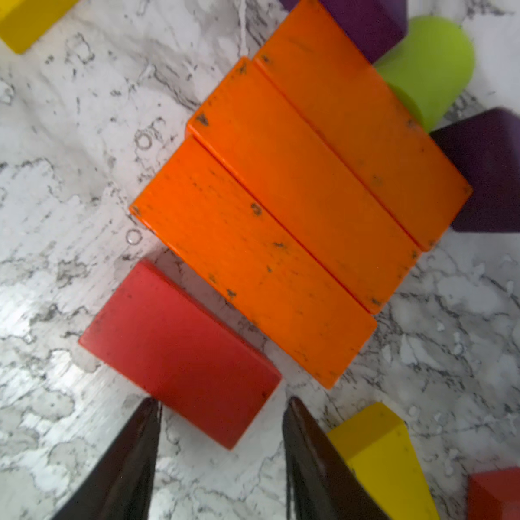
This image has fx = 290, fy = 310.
Query: How far off is the green stub at x=425, y=69 from the fingertips in each gripper direction? [centimeters] No need to be exact.
Result: 7cm right, 10cm up, 5cm forward
Query: Distance and direction, both horizontal and vertical, from the gripper's aim to the orange bar at x=194, y=206? [centimeters] No need to be exact.
Result: 1cm left, 6cm up
Query: I'm teleoperating. How do I nudge the gripper in its own frame to get to the red block at x=154, y=334? [centimeters] No need to be exact.
Result: 2cm left, 3cm up, 1cm forward
Query: Tell me how far into the scene the orange bar at x=194, y=206 sits, measured from the camera. [centimeters] No need to be exact.
Result: 9cm
